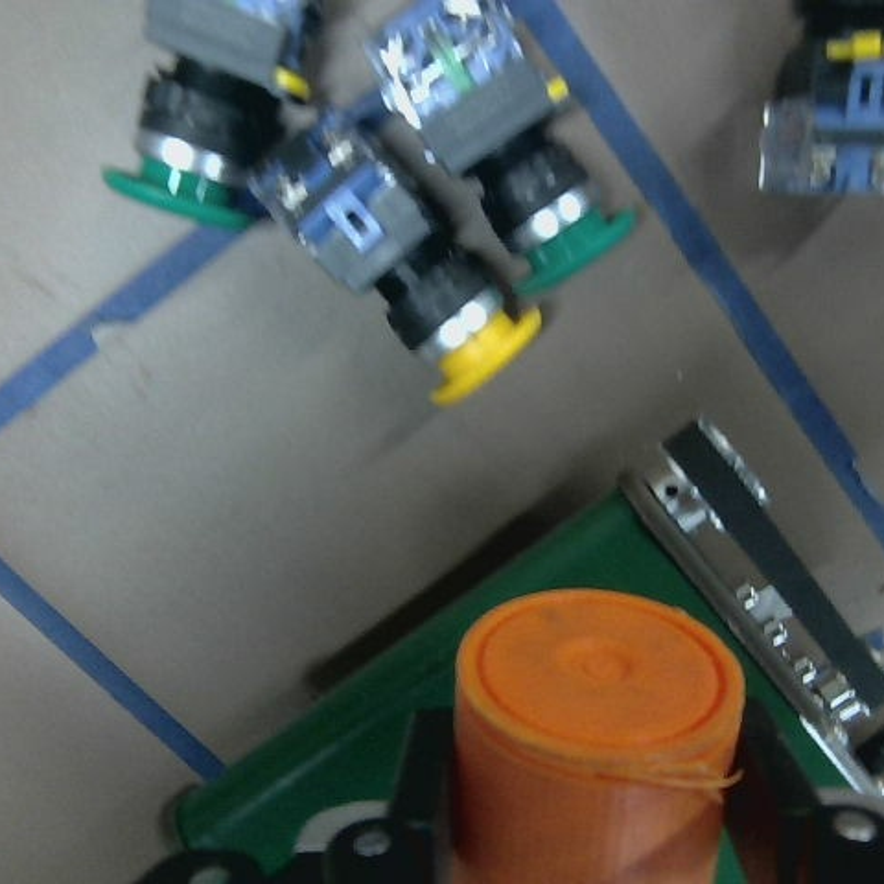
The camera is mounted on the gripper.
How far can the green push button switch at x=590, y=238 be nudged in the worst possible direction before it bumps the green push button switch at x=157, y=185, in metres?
0.070 meters
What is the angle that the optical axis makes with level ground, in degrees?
72°
